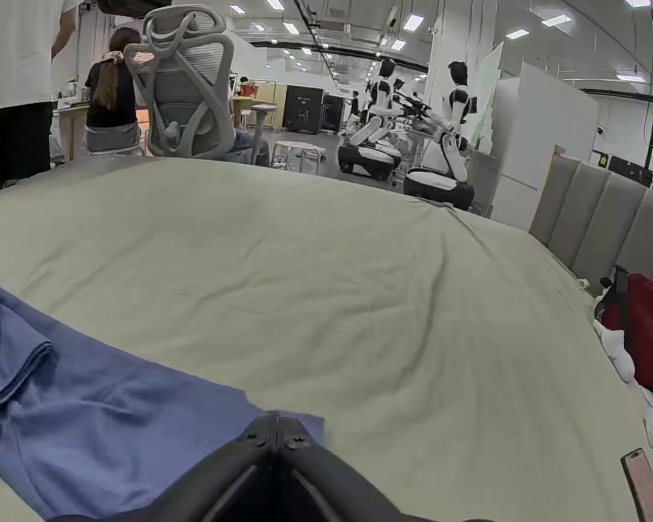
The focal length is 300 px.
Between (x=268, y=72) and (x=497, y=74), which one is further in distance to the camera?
(x=268, y=72)

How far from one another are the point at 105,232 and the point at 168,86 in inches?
37.60

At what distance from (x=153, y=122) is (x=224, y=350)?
1329 mm

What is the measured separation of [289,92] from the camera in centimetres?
680.2

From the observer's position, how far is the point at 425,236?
0.697m

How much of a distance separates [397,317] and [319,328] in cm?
11.5

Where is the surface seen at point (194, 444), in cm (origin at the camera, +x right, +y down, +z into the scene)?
(-9.5, 13.7, 17.8)

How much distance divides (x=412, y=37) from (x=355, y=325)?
831.6 cm

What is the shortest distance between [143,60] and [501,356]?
1503 mm

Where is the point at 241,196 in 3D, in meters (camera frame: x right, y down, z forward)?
(-0.207, -0.163, 0.714)

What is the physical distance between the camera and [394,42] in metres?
6.269

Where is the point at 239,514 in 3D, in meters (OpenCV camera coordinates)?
(-0.021, 0.069, 0.059)

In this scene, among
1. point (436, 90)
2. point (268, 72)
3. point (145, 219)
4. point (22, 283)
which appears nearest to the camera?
point (22, 283)

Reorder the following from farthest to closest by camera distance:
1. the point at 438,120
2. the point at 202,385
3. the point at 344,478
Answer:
the point at 438,120, the point at 202,385, the point at 344,478

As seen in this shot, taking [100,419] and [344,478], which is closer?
[344,478]

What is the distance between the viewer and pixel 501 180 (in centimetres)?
269.5

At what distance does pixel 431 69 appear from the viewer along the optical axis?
4857mm

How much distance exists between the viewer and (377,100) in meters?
3.260

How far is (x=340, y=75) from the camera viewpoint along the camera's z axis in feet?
22.433

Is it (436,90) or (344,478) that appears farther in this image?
(436,90)

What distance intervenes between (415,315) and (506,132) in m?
3.172

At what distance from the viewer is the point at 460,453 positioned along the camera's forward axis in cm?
22.0

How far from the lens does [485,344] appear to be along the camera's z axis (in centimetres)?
37.2
